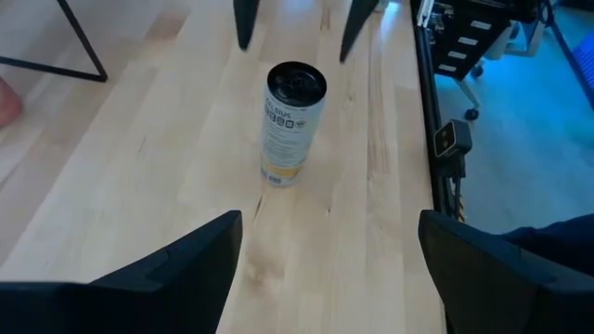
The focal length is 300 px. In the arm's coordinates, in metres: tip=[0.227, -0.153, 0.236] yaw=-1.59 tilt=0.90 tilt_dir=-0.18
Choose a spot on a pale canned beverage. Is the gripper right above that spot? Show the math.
Pale canned beverage: pixel (295, 82)
Where the gripper would land: (264, 305)
Gap right in the picture: about 0.003 m
Gap up in the picture: about 0.165 m
Picture right, in the arm's axes = (cos(yaw), sin(yaw)) = (cos(-1.59), sin(-1.59)) = (-0.019, -1.000)
Picture up, in the arm's axes = (-sin(yaw), cos(yaw)) = (1.000, -0.019)
Move = gap right * picture right + gap up * picture up = 0.003 * (-0.019, -1.000) + 0.165 * (1.000, -0.019) = (0.165, -0.006) m
Goal = tip + move = (0.227, -0.153) + (0.165, -0.006) = (0.392, -0.159) m
Length of the move = sqrt(0.165^2 + (-0.006)^2) = 0.165 m
Lined up (within 0.02 m)? 0.165 >= 0.02, so no
